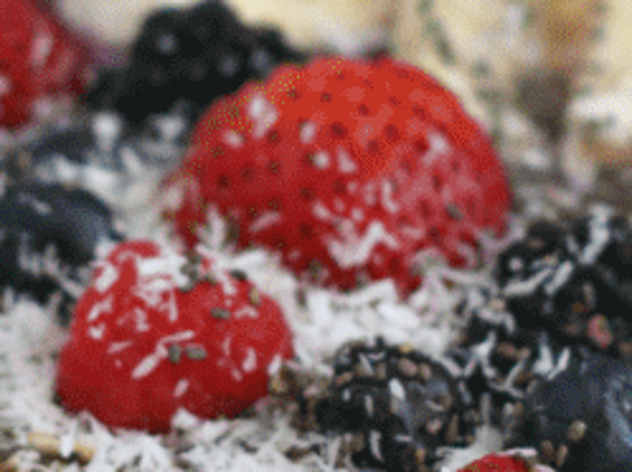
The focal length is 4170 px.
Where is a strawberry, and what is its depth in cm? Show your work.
Location: (343, 171)
Edges: (184, 161), (508, 183)
Size in pixels = √((508 − 184)² + (183 − 161)²) = 325 px
True size ≈ 2.8 cm
Distance = focal length × true size ÷ size in pixels = 4170 × 2.8 ÷ 325 = 35.9 cm
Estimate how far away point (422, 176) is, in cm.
36.2
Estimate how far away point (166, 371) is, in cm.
34.8
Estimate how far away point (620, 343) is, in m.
0.354
